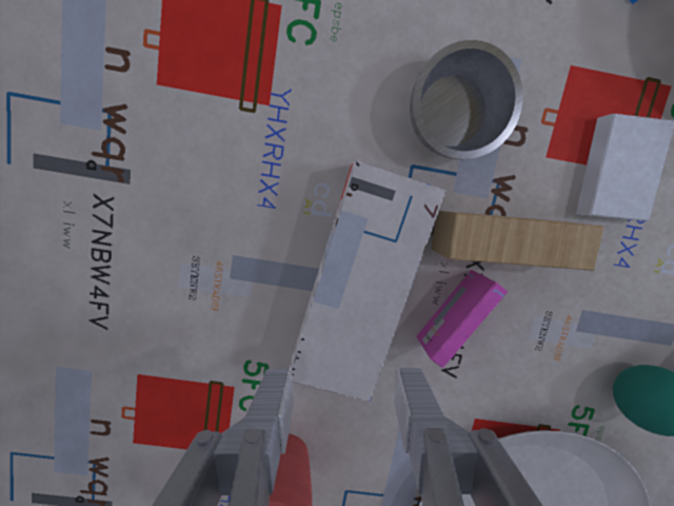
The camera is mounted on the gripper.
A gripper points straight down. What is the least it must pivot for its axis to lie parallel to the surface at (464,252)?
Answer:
90°
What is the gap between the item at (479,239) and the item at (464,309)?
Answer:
1cm
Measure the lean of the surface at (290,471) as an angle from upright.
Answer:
5°
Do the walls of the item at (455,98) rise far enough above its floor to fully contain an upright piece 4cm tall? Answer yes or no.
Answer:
no
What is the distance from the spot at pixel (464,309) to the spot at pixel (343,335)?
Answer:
7cm
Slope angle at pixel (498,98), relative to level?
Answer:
72°
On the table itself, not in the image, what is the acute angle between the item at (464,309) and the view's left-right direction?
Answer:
53°
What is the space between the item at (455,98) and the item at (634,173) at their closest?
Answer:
6cm
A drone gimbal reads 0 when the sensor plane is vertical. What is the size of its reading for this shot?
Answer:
79°
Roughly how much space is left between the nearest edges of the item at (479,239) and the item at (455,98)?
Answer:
3cm
